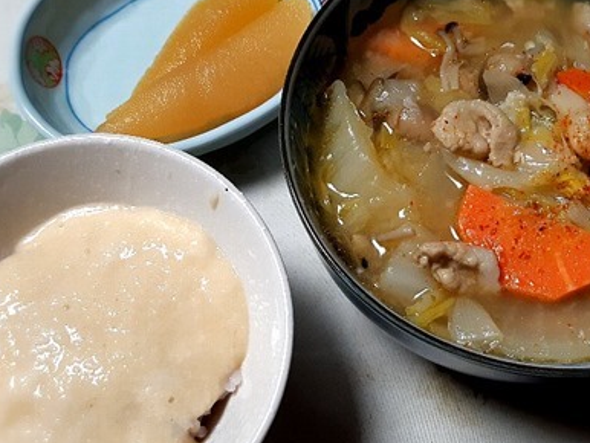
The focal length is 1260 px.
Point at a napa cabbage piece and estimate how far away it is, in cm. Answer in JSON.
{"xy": [356, 173], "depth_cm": 35.7}
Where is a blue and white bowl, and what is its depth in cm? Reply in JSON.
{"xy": [150, 5], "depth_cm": 43.3}
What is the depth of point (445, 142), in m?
0.36
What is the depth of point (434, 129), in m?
0.36
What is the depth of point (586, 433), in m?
0.35
